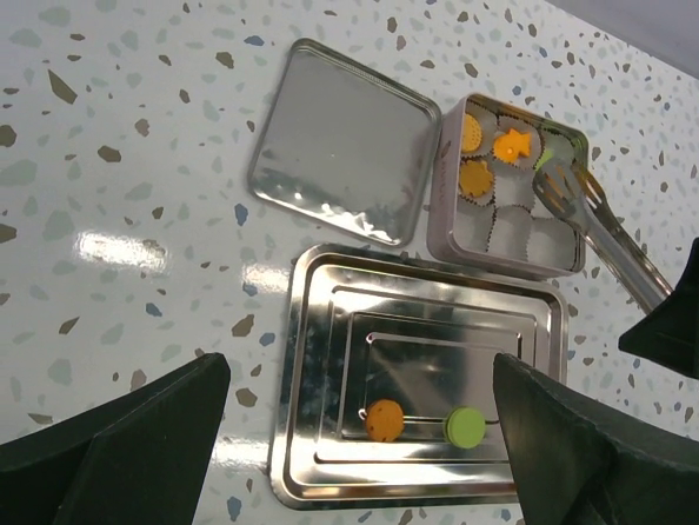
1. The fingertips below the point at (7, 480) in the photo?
No.
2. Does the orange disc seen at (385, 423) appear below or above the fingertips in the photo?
In the photo, the orange disc seen at (385, 423) is below the fingertips.
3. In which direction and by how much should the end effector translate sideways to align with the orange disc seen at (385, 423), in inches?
About 0.4 in right, I think.
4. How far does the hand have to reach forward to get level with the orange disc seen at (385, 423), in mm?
128 mm in the pointing direction.
